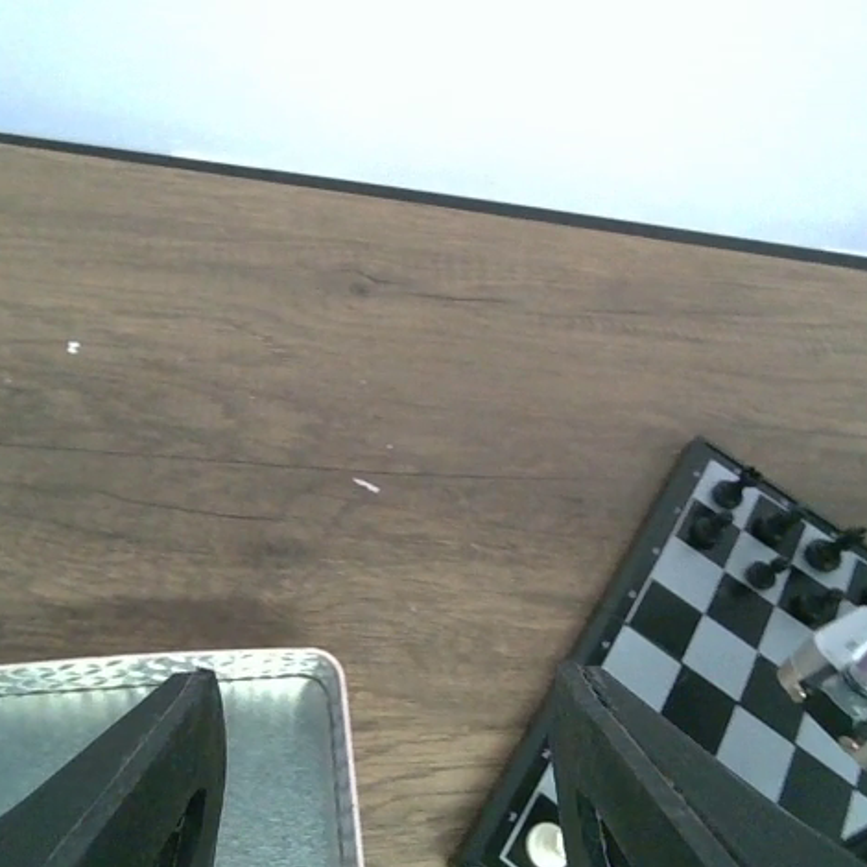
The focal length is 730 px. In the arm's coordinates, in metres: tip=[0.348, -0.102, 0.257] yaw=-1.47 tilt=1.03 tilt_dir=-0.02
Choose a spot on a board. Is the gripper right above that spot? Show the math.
Board: pixel (696, 641)
Where the gripper would land: (277, 855)
Offset right in the image ≈ 0.202 m
Offset up in the image ≈ 0.096 m
Image right, in the arm's axes = (cos(yaw), sin(yaw)) = (cos(-1.47), sin(-1.47)) = (0.101, -0.995)
Image up, in the arm's axes = (-sin(yaw), cos(yaw)) = (0.995, 0.101)
Move = offset right * image right + offset up * image up = 0.202 * (0.101, -0.995) + 0.096 * (0.995, 0.101) = (0.116, -0.191) m
Target = tip + move = (0.348, -0.102) + (0.116, -0.191) = (0.464, -0.293) m
Length of the move = sqrt(0.116^2 + (-0.191)^2) = 0.223 m
Lined up (within 0.02 m)? 0.223 >= 0.02, so no
